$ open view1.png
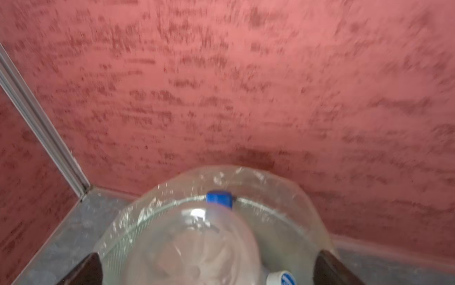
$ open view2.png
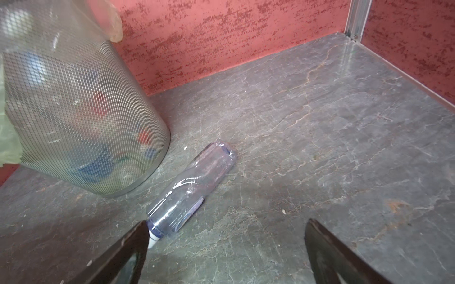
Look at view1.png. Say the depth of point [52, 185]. 63.4 cm
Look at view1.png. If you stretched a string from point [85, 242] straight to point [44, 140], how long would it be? 27.4 cm
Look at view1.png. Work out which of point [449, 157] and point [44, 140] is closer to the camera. point [449, 157]
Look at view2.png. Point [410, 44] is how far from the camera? 34.2 cm
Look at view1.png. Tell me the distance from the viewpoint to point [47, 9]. 36.8 cm
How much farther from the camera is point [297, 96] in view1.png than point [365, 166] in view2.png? 12.8 cm
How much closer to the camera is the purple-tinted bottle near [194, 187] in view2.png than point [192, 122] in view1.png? 20.0 cm
